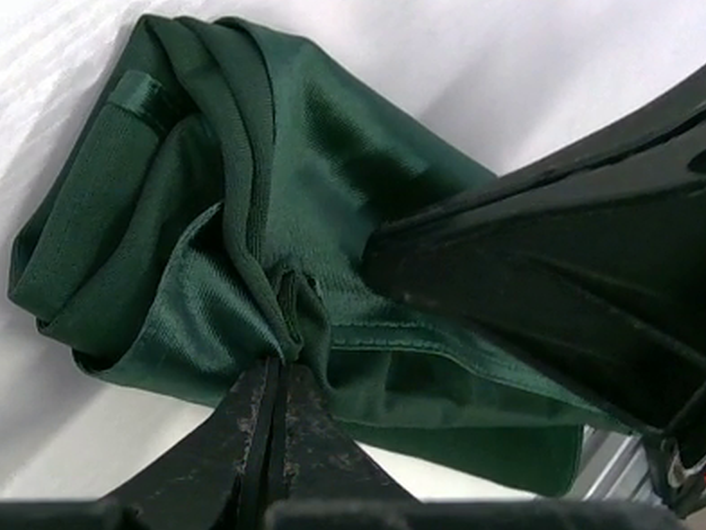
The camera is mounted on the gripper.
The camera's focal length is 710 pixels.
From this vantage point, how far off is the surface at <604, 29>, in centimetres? The camera is 26.7 centimetres from the surface at <604, 29>.
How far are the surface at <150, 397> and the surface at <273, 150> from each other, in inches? Around 2.7 inches.
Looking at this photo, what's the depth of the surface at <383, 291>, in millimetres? About 175 millimetres from the camera.
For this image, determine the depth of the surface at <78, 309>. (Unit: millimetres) About 137 millimetres from the camera.
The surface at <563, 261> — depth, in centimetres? Looks like 15.7 centimetres.
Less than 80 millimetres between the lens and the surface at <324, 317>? No.
